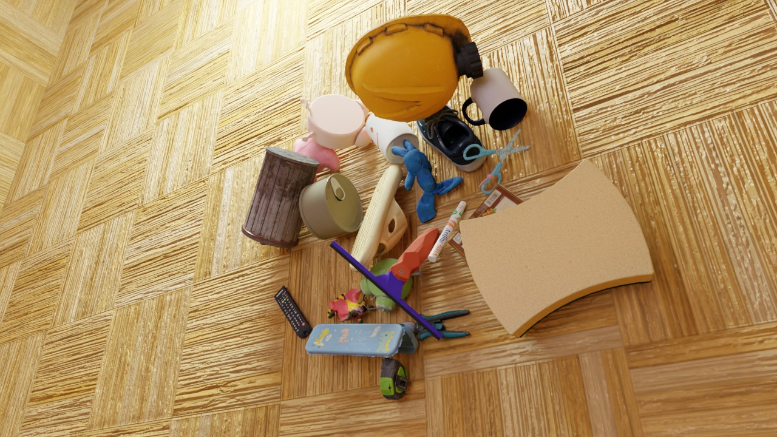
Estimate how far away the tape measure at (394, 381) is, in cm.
96.7
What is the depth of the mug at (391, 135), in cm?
120.0
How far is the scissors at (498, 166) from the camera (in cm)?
103.1
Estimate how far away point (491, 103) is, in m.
1.045
